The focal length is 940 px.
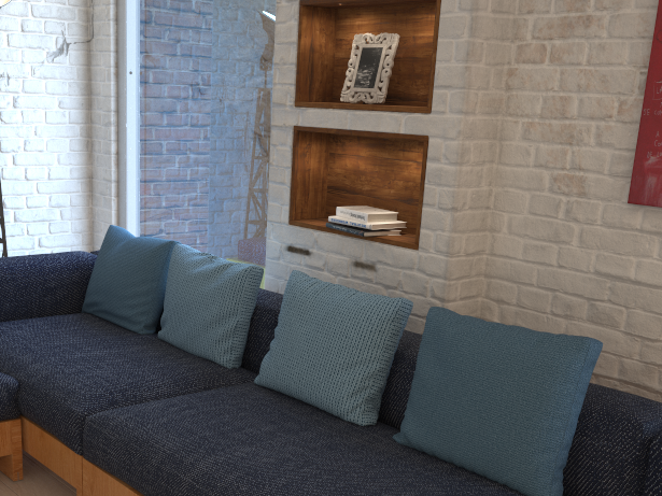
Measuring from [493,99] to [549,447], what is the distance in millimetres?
1235

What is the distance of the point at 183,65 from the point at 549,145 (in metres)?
2.21

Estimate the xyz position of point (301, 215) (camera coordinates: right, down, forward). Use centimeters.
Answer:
(-12, -12, 373)

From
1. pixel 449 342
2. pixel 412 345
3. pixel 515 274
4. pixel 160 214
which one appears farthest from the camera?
pixel 160 214

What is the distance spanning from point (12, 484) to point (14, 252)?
6.73 feet

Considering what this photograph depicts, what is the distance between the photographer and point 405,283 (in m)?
3.26

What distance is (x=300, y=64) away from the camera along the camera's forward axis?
3615 millimetres

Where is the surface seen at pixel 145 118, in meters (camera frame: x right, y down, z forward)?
(-0.96, -0.66, 4.96)

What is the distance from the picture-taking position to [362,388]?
2826mm

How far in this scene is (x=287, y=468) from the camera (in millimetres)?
2429

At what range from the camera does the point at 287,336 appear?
3.06m

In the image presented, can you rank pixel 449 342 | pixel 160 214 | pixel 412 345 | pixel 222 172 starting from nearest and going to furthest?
pixel 449 342 → pixel 412 345 → pixel 222 172 → pixel 160 214

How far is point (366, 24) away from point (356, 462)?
5.75 ft

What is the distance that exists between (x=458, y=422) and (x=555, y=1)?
1318 mm

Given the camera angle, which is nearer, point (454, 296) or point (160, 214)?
point (454, 296)

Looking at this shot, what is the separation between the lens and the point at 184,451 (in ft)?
8.37

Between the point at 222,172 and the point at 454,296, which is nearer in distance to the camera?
the point at 454,296

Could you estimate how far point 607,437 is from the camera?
7.81 feet

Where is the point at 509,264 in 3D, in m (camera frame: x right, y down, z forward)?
(0.58, 0.06, 3.16)

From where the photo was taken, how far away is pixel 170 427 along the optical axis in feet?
8.87

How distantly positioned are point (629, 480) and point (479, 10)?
1.47 metres

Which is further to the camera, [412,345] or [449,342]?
[412,345]

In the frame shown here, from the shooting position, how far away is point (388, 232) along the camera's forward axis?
3.40m
